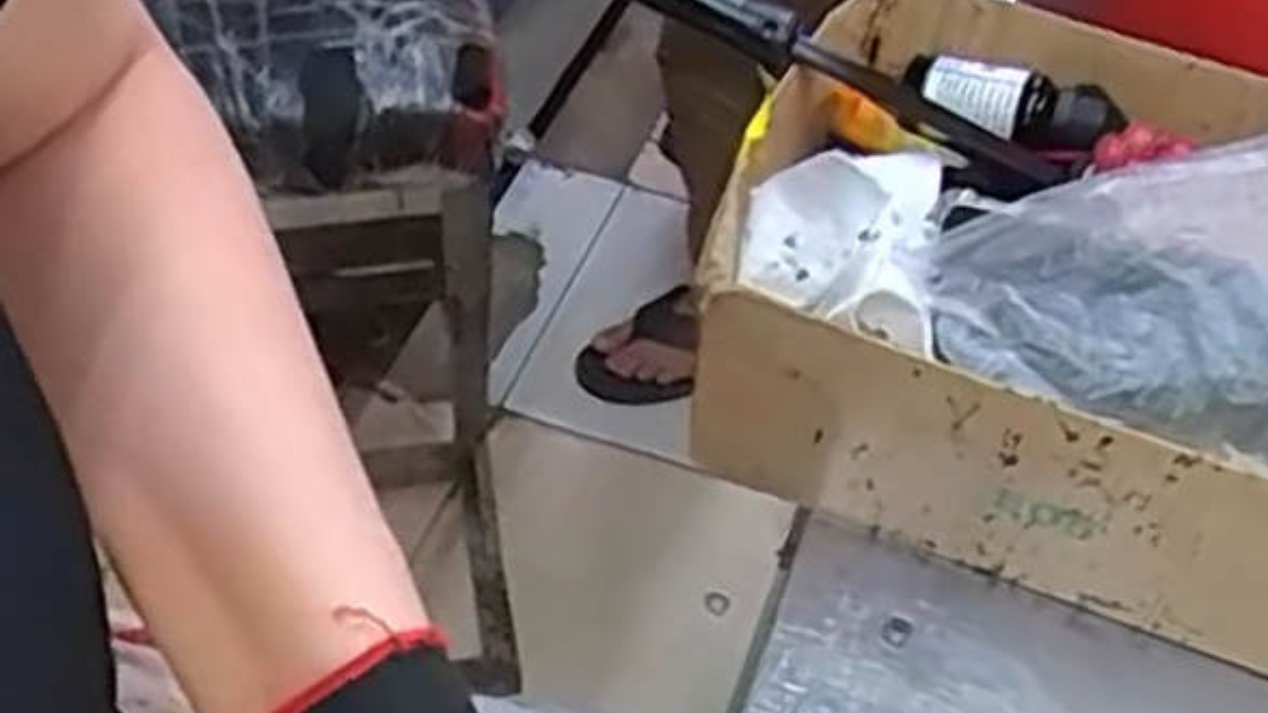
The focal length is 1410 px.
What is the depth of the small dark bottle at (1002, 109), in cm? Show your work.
Edge pixels: (903, 73), (1120, 130)
Physical span: about 9.1 cm
Apparent span = sqrt((1120 - 903)^2 + (130 - 73)^2) = 224 px
Depth = focal length * physical span / apparent span = 1410 * 9.1 / 224 = 57.3 cm
